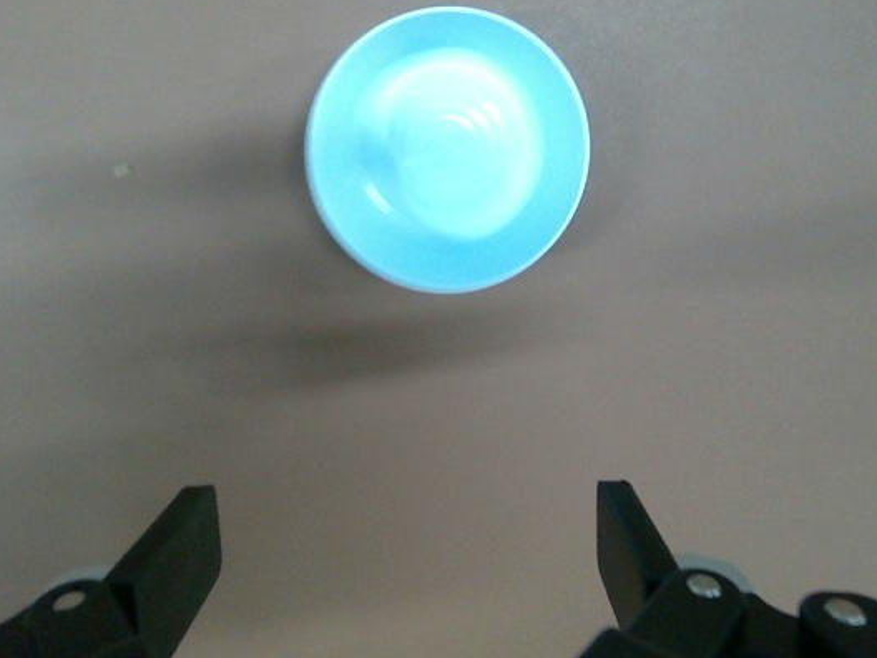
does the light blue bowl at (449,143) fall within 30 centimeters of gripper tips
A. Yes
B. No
A.
